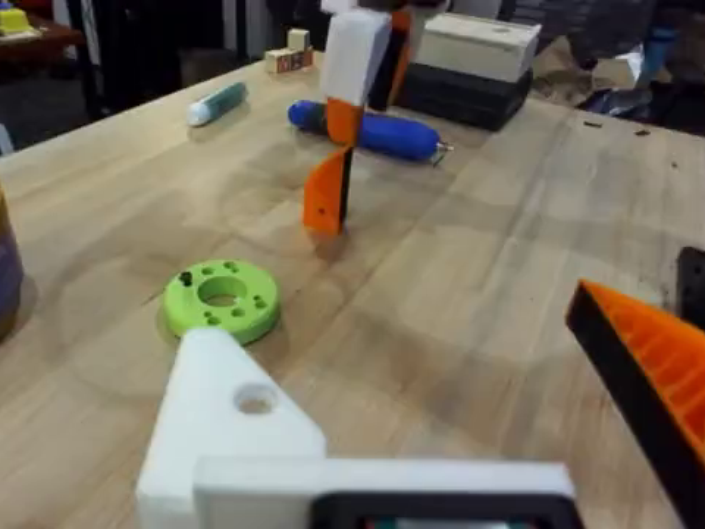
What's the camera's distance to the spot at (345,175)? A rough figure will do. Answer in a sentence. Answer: The depth is 50 cm.
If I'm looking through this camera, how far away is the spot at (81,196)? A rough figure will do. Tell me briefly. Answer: 54 cm or so.
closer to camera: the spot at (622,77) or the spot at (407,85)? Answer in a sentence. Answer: It looks like the spot at (407,85) is nearer.
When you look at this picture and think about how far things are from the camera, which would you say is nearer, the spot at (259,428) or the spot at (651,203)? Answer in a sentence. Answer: The nearer one is the spot at (259,428).
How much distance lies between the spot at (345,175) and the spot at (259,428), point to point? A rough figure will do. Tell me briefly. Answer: 41 cm
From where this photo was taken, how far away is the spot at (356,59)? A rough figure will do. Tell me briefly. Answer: Somewhere near 37 cm.
